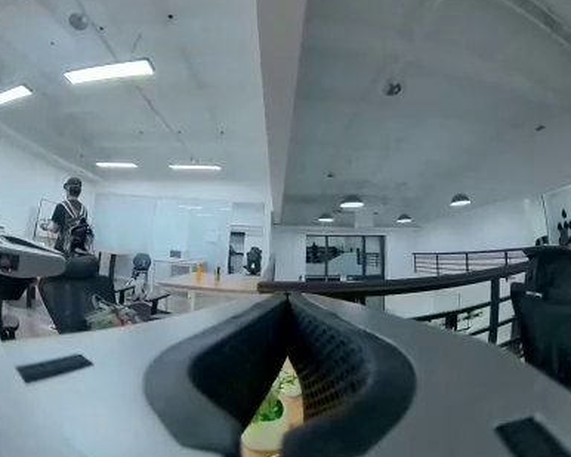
Find the depth of point (438,51). -> 1.90 m
Say the depth of point (237,156). -> 5.48 m
Which is nearer to us in this shot, point (249,105) or point (329,73)? -> point (329,73)
